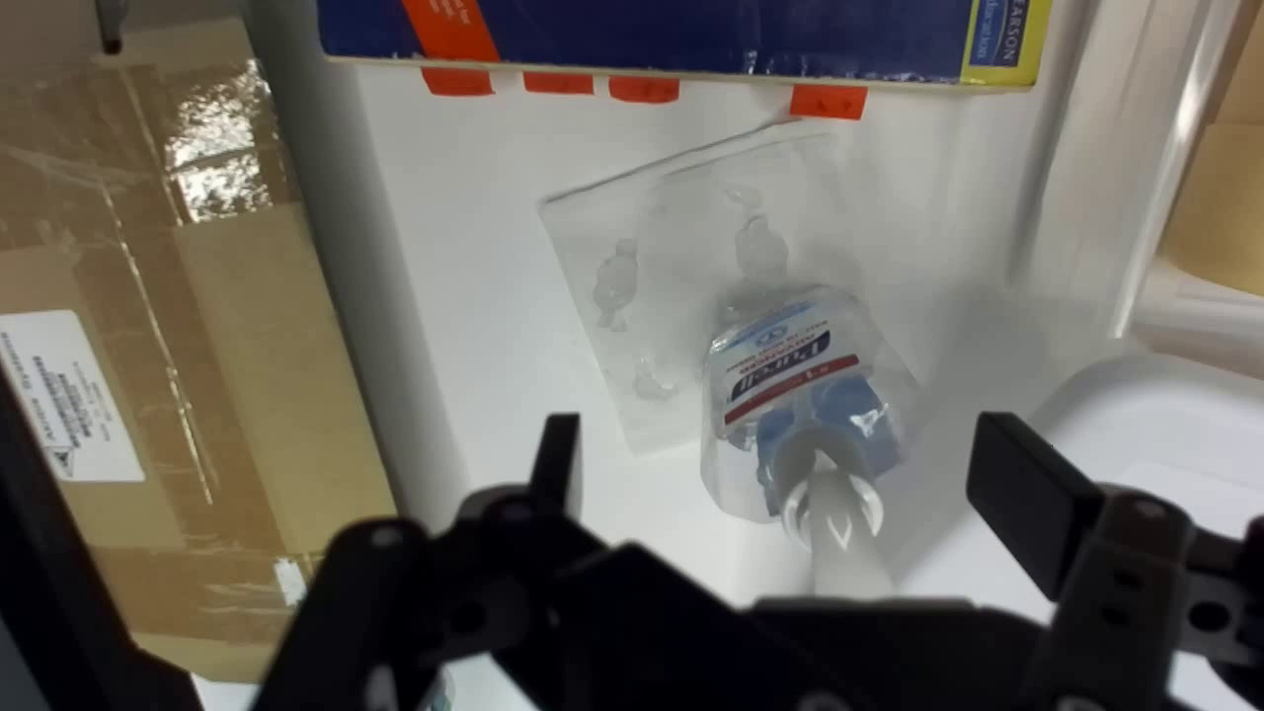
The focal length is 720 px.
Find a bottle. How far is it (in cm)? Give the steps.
Position in the image: (810, 388)
Opposite edges: (705, 424), (906, 449)
Size in the image = sqrt((906 - 705)^2 + (449 - 424)^2) = 203 px
True size ≈ 6.5 cm
Depth = focal length * true size / size in the image = 720 * 6.5 / 203 = 23.1 cm
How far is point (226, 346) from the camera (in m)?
0.270
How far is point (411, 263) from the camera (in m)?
0.319
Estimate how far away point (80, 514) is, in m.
0.316
